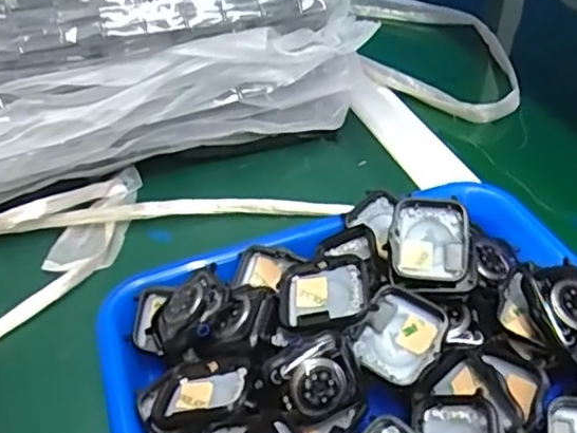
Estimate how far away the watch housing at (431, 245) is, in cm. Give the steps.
Edges: (431, 199), (431, 292)
Real size ~ 4.7 cm
Apparent size = 292 - 199 = 93 px
Focal length ~ 630 px
Distance = focal length * real size / apparent size = 630 * 4.7 / 93 = 31.8 cm
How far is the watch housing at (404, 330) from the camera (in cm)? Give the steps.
Edges: (424, 298), (370, 371)
Real size ~ 4.3 cm
Apparent size = sqrt((424 - 370)**2 + (371 - 298)**2) = 91 px
Distance = focal length * real size / apparent size = 630 * 4.3 / 91 = 29.8 cm
